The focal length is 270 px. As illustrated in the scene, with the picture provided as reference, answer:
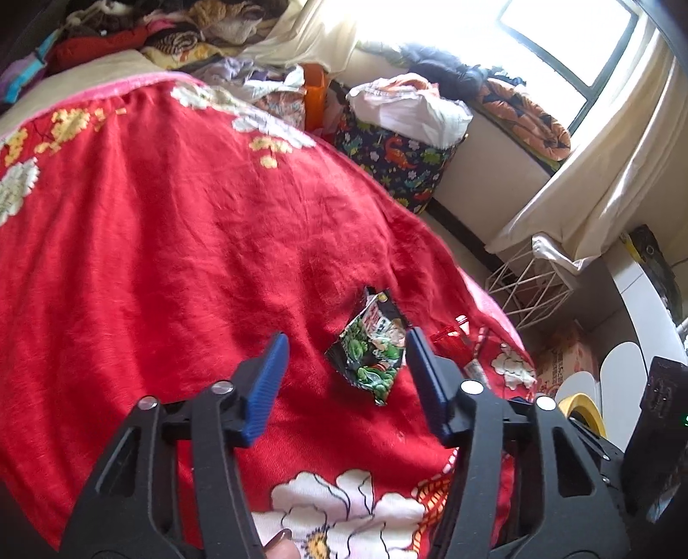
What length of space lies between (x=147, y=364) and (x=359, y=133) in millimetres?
1059

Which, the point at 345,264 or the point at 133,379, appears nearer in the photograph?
the point at 133,379

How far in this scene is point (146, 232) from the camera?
141 mm

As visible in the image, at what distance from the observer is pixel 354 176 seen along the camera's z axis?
0.279m

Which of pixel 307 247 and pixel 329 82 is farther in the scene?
pixel 329 82

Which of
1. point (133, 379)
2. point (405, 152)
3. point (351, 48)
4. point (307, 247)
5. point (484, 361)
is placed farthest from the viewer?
point (351, 48)

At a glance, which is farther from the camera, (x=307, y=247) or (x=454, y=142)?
(x=454, y=142)

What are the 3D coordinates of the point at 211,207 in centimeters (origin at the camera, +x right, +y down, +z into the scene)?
(-9.7, -4.8, 17.3)

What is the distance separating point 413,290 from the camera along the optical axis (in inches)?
8.32

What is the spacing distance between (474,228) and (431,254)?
129.8 centimetres

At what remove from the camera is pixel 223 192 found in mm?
187

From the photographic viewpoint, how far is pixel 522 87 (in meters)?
0.876

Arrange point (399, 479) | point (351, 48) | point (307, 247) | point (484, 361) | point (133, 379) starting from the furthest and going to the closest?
point (351, 48) > point (484, 361) > point (307, 247) > point (399, 479) > point (133, 379)

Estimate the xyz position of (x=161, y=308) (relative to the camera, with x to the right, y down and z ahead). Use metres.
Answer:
(-0.099, 0.019, 0.118)

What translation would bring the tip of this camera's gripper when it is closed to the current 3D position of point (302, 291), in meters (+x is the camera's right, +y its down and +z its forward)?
(-0.027, -0.023, 0.043)

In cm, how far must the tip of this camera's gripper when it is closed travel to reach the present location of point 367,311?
3.3

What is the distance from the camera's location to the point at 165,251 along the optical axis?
5.36 inches

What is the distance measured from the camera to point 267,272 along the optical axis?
0.532 feet

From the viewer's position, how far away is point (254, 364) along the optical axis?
3.58 inches

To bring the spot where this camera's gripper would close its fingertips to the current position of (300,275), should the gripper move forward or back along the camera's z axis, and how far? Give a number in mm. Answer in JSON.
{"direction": "forward", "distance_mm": 47}

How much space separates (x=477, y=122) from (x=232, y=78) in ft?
3.761

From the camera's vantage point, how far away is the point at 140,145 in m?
0.189

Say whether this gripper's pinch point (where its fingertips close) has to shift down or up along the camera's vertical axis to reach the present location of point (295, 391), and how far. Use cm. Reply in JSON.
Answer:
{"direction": "down", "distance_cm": 3.0}

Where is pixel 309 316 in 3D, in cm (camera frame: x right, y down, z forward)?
(-2.1, 2.7, 16.5)

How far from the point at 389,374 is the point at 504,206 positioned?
135.4 centimetres

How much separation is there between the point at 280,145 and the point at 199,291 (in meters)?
0.195

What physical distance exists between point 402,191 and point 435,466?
1039 millimetres
